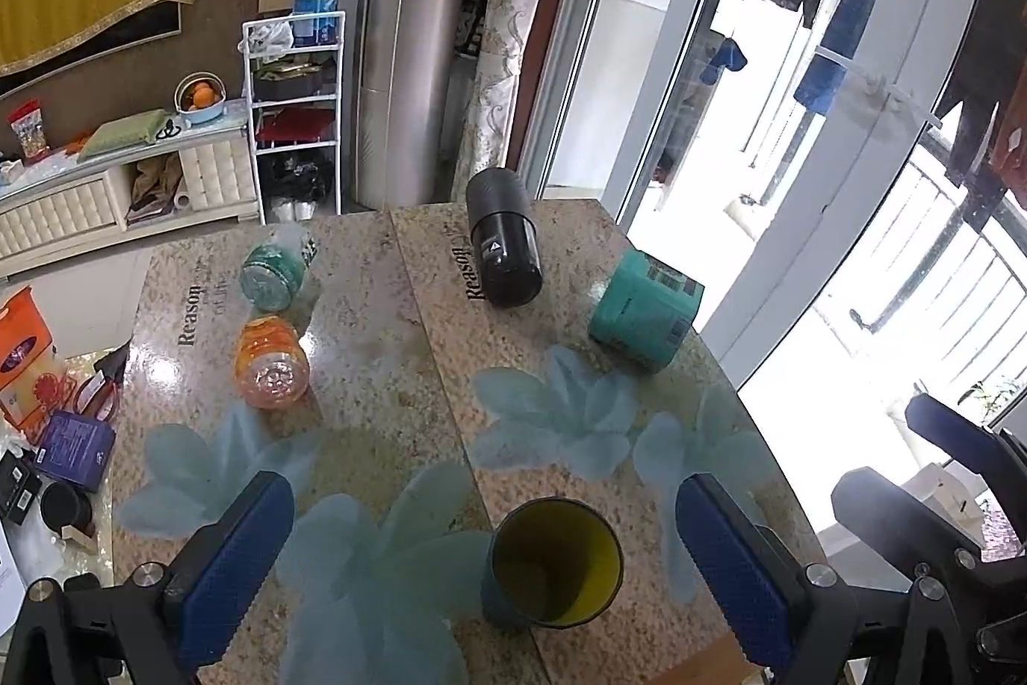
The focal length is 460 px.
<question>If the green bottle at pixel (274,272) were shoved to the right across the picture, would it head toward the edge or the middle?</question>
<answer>the middle</answer>
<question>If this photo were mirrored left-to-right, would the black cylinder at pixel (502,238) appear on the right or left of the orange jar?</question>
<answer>left</answer>
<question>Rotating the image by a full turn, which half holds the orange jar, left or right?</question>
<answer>left</answer>
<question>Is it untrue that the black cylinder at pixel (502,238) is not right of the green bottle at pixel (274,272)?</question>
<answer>yes</answer>
